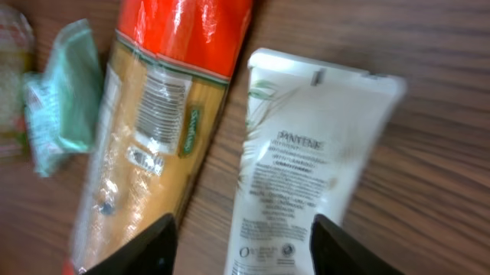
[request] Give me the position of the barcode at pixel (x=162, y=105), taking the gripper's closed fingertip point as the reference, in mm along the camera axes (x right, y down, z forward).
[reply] (-42, -51, 36)
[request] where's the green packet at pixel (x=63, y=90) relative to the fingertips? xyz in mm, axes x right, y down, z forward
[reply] (-104, -62, 49)
